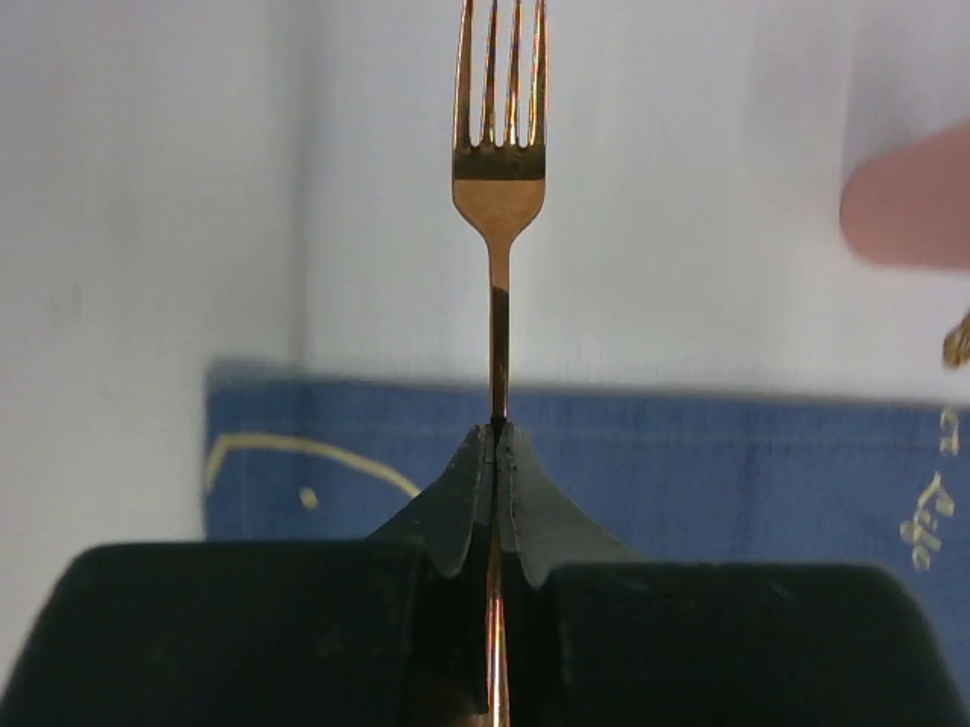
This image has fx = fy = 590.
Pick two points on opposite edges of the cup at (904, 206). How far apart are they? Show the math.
Actual size: about 5.8 cm
Edge pixels: (904, 146), (904, 267)
Size in pixels = 267 - 146 = 121 px
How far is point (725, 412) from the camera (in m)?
0.301
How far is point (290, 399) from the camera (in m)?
0.259
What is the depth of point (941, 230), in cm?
24.7
